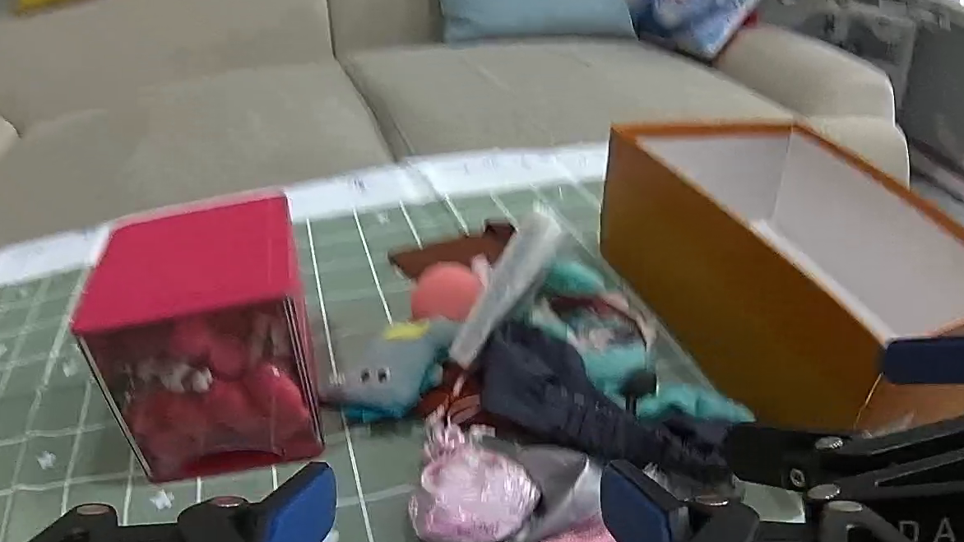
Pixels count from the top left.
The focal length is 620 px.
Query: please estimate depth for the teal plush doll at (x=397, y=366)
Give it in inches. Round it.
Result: Approx. 14in
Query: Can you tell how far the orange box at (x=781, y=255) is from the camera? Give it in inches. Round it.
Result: Approx. 12in
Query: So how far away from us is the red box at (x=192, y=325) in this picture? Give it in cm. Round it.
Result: Approx. 29cm
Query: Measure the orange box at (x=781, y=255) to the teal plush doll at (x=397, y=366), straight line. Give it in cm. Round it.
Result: Approx. 23cm
